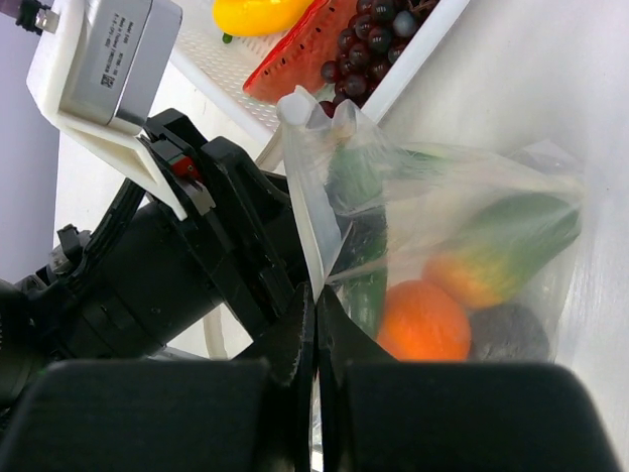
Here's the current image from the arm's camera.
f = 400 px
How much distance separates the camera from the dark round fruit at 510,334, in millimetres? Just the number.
304

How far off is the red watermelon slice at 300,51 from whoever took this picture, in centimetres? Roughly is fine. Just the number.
37

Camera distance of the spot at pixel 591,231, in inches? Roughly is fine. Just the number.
12

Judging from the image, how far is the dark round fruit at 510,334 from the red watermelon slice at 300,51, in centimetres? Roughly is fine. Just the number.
30

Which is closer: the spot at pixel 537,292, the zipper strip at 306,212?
zipper strip at 306,212

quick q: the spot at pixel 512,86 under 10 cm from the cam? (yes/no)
No.

